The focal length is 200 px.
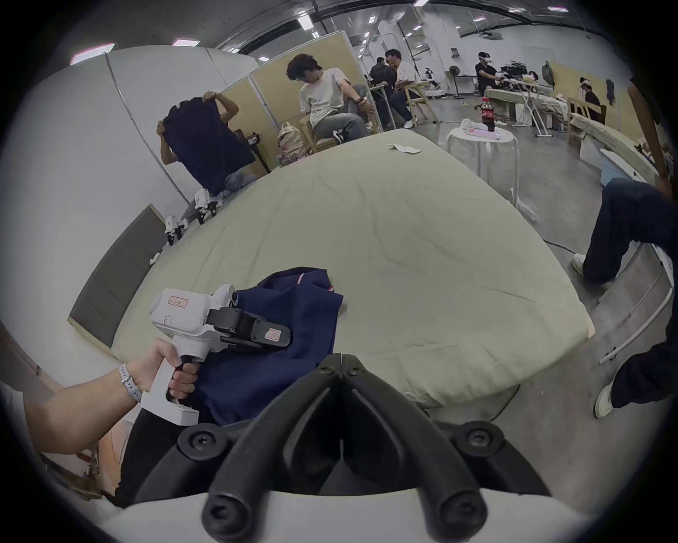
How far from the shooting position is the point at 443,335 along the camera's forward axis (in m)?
0.212

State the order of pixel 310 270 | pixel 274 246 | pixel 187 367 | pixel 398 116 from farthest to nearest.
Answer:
pixel 398 116 → pixel 274 246 → pixel 310 270 → pixel 187 367

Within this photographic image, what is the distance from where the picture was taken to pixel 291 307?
28.5 cm

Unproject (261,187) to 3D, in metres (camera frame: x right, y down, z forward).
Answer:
(-0.407, -0.438, 0.943)

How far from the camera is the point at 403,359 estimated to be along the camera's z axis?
213mm

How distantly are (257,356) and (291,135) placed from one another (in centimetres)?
200.7

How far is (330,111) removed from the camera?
1290 millimetres

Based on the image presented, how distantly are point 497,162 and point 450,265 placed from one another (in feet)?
2.482

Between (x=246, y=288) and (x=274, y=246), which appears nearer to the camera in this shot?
(x=246, y=288)

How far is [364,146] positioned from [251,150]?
4.943 ft

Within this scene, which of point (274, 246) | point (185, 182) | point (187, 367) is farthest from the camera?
point (185, 182)

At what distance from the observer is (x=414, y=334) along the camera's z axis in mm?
227

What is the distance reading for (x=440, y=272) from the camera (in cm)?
26.8

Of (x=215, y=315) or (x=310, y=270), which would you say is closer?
(x=215, y=315)

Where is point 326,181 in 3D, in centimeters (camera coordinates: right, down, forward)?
(-4.4, -30.8, 64.0)

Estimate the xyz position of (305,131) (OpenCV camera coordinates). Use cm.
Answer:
(-27.2, -114.2, 136.7)

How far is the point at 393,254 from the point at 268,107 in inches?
85.08

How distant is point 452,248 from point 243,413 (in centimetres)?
38.5

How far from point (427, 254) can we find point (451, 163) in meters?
0.382

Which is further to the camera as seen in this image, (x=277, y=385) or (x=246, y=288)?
(x=246, y=288)

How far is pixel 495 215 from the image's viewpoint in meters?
0.294

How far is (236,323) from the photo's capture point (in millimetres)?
219

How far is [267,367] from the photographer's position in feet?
0.767
